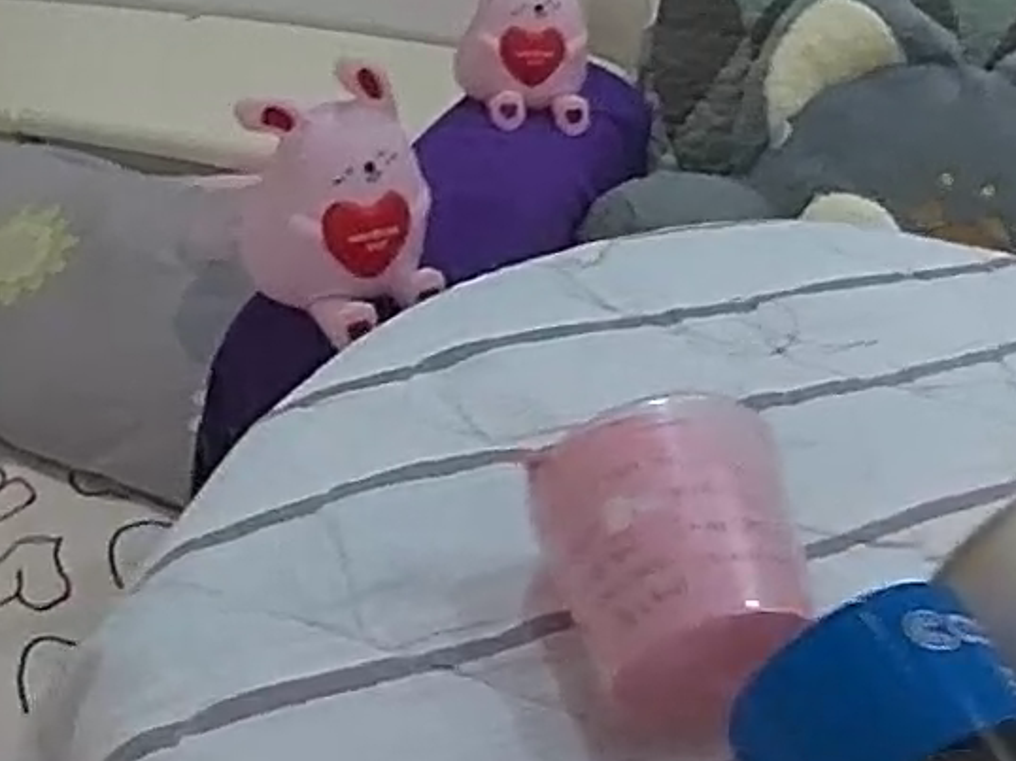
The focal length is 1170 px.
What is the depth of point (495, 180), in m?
0.860
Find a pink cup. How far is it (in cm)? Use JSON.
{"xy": [673, 552], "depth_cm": 26.2}
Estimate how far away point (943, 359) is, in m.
0.425
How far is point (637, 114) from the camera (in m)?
1.038
